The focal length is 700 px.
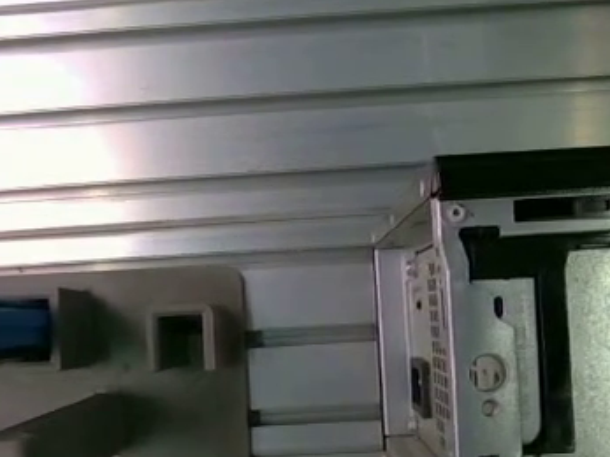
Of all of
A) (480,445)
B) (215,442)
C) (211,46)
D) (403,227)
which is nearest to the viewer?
(480,445)

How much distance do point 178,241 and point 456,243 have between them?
0.199m

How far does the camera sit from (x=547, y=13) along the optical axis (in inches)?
14.41

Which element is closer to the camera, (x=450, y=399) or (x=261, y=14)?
(x=450, y=399)

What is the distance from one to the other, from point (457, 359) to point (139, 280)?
21.0 centimetres

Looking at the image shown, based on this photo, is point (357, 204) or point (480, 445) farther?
point (357, 204)

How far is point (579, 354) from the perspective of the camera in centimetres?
18.9

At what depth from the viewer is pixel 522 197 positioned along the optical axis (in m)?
0.185

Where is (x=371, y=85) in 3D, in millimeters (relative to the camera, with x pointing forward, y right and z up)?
(362, 34, 72)

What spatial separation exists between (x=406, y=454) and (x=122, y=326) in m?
0.152

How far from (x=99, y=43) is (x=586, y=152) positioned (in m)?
0.265

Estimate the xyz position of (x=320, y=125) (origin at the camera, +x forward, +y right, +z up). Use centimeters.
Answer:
(35.9, 0.8, 5.1)

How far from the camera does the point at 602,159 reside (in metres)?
0.186

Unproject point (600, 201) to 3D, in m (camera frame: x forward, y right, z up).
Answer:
(0.186, 0.077, 0.007)

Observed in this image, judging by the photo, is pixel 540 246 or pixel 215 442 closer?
pixel 540 246

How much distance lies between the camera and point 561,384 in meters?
0.178

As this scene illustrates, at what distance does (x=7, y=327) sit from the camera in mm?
264

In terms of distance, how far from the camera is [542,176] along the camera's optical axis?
0.607 feet

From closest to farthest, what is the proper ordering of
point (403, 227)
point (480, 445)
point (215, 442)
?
point (480, 445) → point (403, 227) → point (215, 442)

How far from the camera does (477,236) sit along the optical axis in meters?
0.184

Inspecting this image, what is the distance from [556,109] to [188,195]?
0.624 feet

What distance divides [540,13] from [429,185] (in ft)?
0.714

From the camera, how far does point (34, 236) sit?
353 mm
